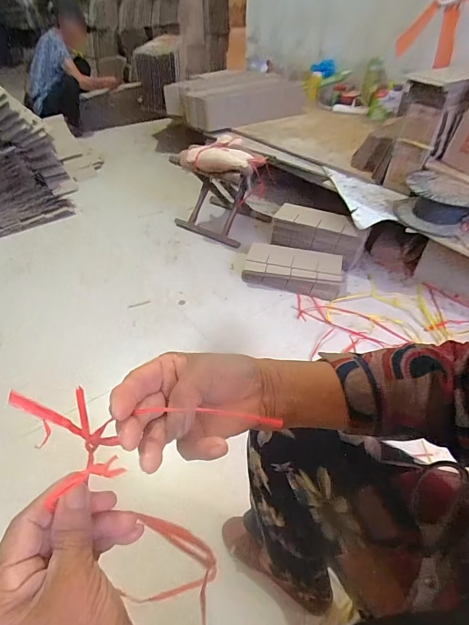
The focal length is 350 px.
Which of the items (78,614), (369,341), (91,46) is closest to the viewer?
(78,614)

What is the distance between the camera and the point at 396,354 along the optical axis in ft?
1.050

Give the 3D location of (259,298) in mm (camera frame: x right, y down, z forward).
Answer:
(84, -44, 1249)

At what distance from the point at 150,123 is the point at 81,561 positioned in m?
2.893

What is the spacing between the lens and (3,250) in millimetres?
1395

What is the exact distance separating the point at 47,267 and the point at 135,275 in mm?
389

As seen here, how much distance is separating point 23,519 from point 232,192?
1.442 meters

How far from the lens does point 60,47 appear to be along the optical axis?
196.6 cm

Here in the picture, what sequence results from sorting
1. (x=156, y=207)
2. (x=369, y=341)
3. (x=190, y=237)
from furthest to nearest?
(x=156, y=207) > (x=190, y=237) > (x=369, y=341)

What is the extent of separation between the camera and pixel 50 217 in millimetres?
1599

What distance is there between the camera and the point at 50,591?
0.538ft

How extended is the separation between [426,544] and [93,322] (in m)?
1.050

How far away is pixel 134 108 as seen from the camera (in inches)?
98.28

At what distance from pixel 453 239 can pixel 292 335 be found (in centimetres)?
56.2

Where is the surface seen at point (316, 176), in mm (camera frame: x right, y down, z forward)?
(341, -561, 1556)

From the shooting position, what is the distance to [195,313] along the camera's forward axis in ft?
3.892

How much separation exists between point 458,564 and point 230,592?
1.577 feet

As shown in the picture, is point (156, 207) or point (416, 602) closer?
point (416, 602)

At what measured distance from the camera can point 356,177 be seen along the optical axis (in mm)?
1429

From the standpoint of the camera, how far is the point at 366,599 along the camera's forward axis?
1.110 feet

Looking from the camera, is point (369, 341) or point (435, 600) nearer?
point (435, 600)

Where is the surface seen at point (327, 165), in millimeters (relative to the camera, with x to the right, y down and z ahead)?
(373, -590, 1512)

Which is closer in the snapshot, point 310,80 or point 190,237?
point 190,237
